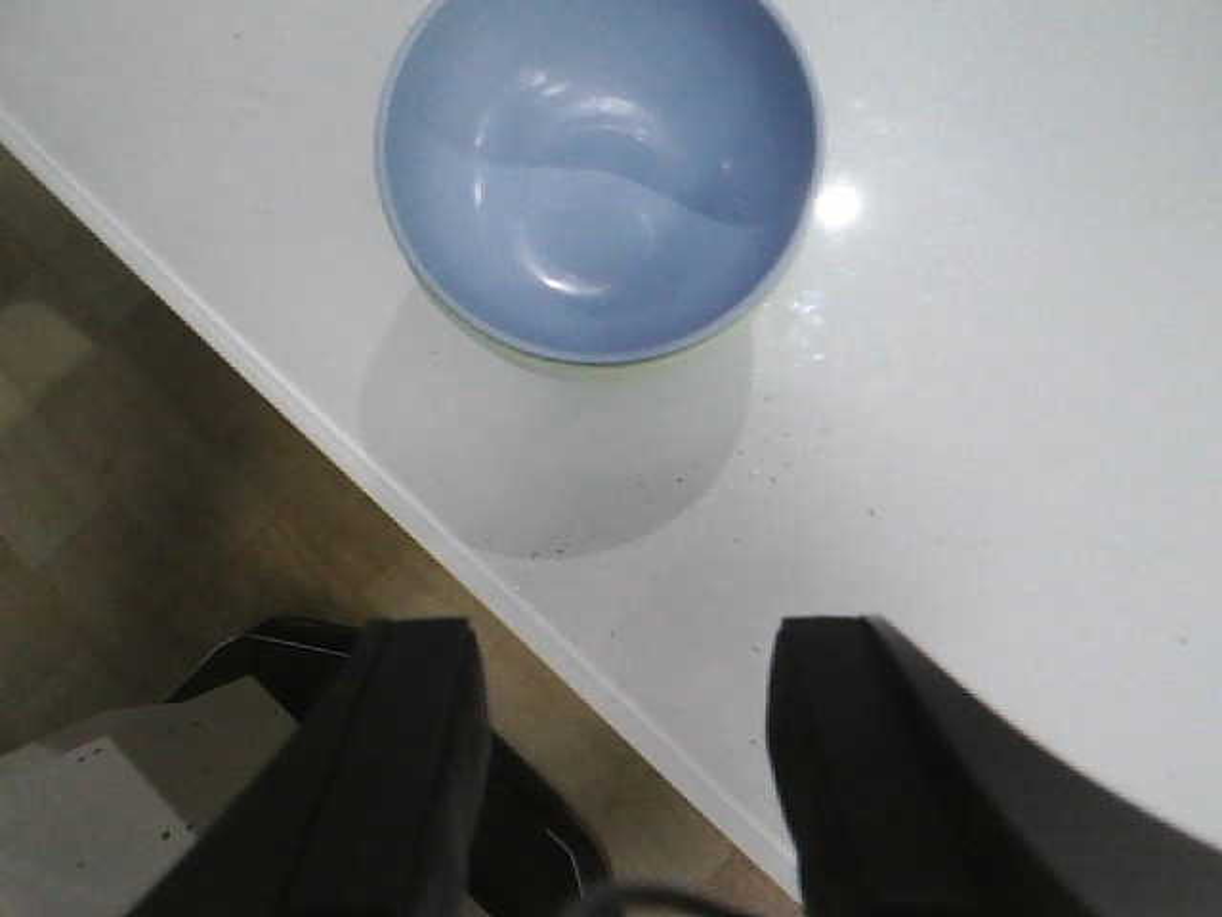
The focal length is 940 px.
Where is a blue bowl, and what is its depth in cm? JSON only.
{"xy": [596, 163], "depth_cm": 34.2}
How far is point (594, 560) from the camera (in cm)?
32.3
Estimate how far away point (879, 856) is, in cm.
7.7
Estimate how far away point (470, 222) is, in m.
0.324
